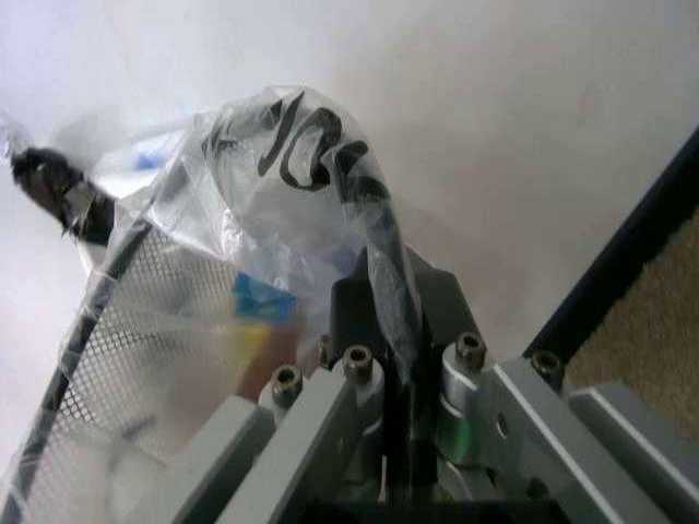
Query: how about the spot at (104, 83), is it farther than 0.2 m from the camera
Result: Yes
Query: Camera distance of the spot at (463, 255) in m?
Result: The depth of the spot at (463, 255) is 0.397 m.
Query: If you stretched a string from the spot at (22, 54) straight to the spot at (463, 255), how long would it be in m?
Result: The spot at (463, 255) lies at a distance from the spot at (22, 54) of about 0.466 m.
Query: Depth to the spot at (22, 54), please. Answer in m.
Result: In this image, the depth of the spot at (22, 54) is roughly 0.334 m.
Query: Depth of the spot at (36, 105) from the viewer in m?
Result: The spot at (36, 105) sits 0.349 m from the camera.
